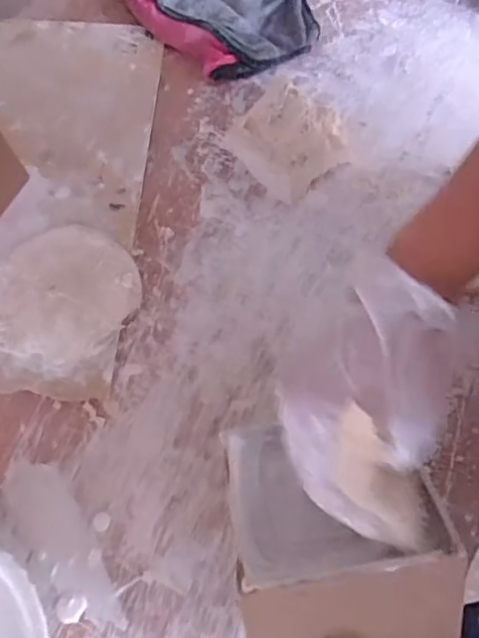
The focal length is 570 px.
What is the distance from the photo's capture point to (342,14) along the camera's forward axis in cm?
60.5

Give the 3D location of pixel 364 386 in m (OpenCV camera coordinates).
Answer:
(0.054, 0.028, 0.249)

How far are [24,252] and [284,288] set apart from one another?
224 millimetres

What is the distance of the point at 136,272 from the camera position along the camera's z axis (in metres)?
0.482

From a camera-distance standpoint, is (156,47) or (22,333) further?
(156,47)

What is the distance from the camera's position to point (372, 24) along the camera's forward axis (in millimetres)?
602

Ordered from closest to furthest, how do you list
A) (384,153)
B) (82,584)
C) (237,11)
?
(82,584) < (384,153) < (237,11)

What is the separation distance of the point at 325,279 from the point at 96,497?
251 millimetres

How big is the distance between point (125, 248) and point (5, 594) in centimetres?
27.4

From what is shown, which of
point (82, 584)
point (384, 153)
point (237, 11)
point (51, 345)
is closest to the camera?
point (82, 584)

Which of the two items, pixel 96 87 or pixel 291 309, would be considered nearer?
pixel 291 309

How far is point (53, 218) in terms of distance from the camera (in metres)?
0.532

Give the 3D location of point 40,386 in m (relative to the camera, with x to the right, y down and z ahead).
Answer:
(-0.160, 0.052, 0.469)

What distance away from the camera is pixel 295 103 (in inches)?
20.68

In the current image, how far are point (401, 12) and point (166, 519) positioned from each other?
57.7 cm

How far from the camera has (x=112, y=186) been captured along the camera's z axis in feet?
1.769

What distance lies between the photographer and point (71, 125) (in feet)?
1.823

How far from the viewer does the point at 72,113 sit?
0.559 m

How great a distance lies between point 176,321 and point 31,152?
23.6cm

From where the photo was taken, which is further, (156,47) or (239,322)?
(156,47)

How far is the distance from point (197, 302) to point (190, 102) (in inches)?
9.01

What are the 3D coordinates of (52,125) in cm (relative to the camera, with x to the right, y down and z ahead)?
(-18.8, -19.5, 55.8)

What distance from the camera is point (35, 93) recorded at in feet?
1.867
